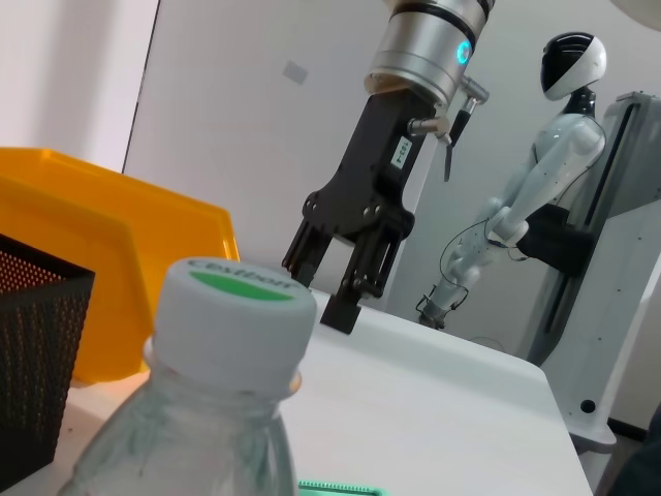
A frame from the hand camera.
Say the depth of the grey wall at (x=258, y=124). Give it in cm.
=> 83.6
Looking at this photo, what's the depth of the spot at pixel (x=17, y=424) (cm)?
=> 30.2
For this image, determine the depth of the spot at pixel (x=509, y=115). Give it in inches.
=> 97.1
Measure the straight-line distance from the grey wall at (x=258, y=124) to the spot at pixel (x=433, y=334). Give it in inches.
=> 14.0
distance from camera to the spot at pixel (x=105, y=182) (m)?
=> 0.541
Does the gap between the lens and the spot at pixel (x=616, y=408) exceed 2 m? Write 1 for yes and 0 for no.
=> 1
